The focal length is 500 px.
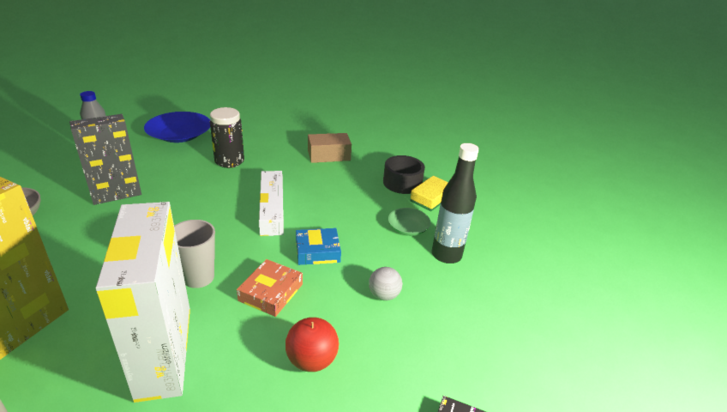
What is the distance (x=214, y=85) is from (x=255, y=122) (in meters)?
0.292

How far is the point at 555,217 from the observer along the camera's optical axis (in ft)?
3.564

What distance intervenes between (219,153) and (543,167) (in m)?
0.798

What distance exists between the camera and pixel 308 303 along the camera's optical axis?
32.77 inches

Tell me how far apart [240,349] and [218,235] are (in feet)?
0.928

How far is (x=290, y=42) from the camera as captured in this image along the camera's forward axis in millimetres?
1949

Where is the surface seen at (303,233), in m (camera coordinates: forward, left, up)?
(0.940, 0.114, -0.051)

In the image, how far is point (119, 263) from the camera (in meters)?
0.575

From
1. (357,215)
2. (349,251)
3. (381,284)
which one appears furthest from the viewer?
(357,215)

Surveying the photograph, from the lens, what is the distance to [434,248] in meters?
0.944

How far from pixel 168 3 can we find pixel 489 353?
87.15 inches

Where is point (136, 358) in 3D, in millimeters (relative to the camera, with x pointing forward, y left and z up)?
(619, 281, -189)

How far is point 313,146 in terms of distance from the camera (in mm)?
1182

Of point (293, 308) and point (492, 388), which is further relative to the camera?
point (293, 308)

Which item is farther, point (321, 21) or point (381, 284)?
point (321, 21)

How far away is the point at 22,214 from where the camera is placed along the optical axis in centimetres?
66.8

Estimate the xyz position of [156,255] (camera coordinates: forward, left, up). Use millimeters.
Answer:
(591, 246, -58)

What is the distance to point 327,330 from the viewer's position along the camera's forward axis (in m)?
0.704

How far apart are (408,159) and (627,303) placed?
538 millimetres

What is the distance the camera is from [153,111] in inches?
54.34

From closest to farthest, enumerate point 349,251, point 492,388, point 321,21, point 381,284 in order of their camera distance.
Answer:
1. point 492,388
2. point 381,284
3. point 349,251
4. point 321,21

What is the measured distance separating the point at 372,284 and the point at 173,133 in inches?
29.25
